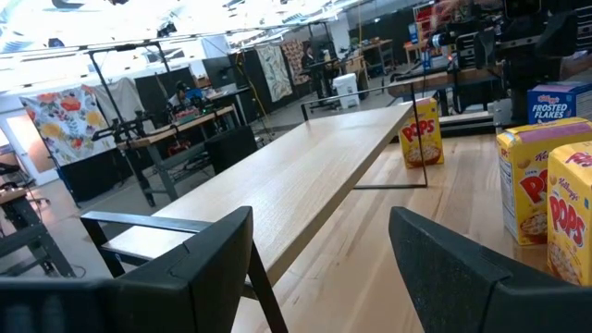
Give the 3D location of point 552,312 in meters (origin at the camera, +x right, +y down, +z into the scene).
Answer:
(0.039, 0.022, 0.046)

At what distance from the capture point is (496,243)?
0.342m

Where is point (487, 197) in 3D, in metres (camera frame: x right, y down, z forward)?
(0.275, 0.041, 0.432)

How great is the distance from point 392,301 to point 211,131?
3507mm

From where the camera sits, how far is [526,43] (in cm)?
45.2

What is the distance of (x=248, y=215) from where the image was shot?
0.098 metres

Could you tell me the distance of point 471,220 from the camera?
0.394 m

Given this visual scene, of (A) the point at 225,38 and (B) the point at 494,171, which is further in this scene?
(A) the point at 225,38

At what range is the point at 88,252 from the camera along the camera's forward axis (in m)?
2.866

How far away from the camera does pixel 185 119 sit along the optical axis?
128.95 inches

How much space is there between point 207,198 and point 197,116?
3314 millimetres

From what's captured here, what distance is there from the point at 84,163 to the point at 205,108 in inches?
88.92

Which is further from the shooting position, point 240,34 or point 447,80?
point 240,34

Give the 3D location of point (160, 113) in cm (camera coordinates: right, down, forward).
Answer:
(-151.6, -61.5, 328.7)

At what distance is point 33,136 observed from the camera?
3965 millimetres

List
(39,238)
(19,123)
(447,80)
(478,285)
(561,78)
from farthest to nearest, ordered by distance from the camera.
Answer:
(19,123)
(39,238)
(447,80)
(561,78)
(478,285)

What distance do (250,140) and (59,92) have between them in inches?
109.61

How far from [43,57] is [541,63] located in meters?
4.737

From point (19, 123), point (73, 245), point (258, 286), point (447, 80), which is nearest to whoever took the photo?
point (258, 286)

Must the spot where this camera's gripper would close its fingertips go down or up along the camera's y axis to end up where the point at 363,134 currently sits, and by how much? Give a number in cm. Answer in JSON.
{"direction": "up", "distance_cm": 6.3}

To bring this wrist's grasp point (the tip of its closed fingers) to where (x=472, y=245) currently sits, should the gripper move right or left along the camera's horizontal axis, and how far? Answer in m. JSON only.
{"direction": "right", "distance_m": 0.033}

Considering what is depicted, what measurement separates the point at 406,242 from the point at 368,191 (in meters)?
0.476

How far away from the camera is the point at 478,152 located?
1.891 ft

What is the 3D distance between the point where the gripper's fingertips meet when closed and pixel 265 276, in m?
0.078

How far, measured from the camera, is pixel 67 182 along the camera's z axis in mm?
4225

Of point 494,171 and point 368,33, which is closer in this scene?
point 494,171

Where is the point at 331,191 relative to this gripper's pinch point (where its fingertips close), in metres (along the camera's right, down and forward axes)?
(0.018, -0.001, 0.140)
